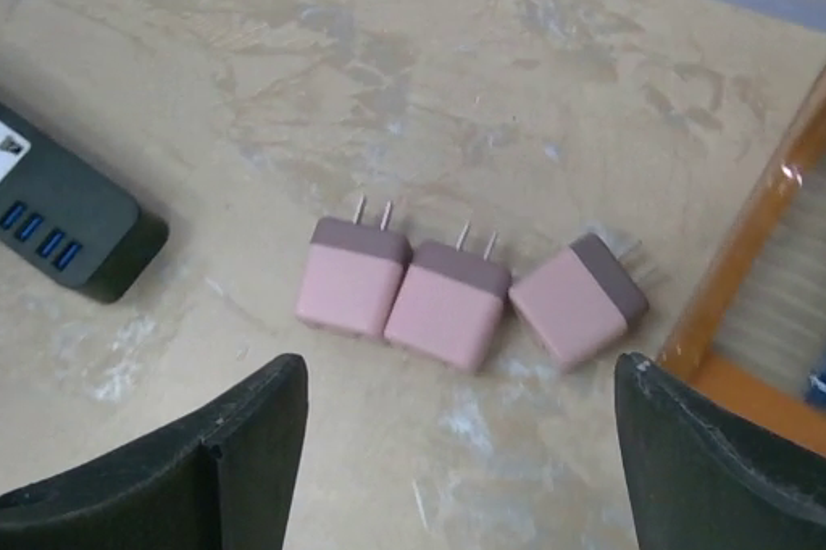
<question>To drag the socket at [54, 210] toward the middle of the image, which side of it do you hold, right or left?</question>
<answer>right</answer>
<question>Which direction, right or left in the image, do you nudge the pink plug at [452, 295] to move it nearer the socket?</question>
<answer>left</answer>
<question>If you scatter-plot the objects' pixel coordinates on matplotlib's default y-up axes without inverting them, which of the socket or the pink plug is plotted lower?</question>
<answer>the socket</answer>
